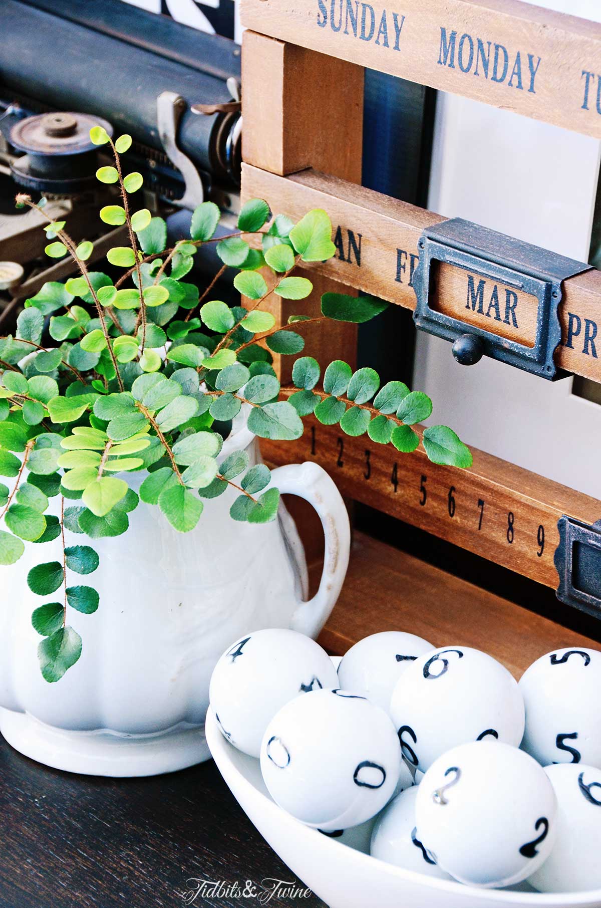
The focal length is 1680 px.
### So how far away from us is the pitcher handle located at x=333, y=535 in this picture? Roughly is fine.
I'd say 62 centimetres.

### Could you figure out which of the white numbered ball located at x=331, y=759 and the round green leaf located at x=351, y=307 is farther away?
That would be the round green leaf.

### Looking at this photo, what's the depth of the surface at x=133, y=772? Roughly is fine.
Roughly 64 centimetres.

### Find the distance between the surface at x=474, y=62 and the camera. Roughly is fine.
Around 57 centimetres.

